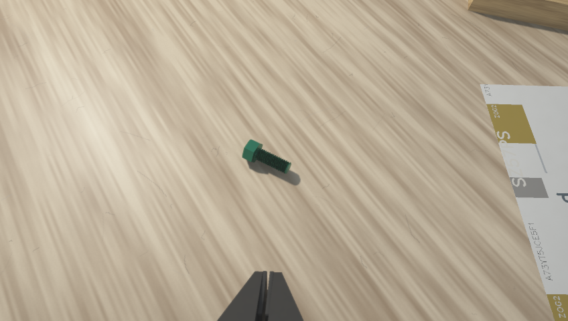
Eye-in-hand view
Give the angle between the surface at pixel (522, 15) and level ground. Approx. 90°.
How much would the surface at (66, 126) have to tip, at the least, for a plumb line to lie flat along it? Approx. 90°.
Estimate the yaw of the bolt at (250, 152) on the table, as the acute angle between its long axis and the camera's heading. Approx. 65°.
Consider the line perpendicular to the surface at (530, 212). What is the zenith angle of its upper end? Approx. 0°.
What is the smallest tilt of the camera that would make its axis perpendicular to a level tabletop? Approx. 30°.
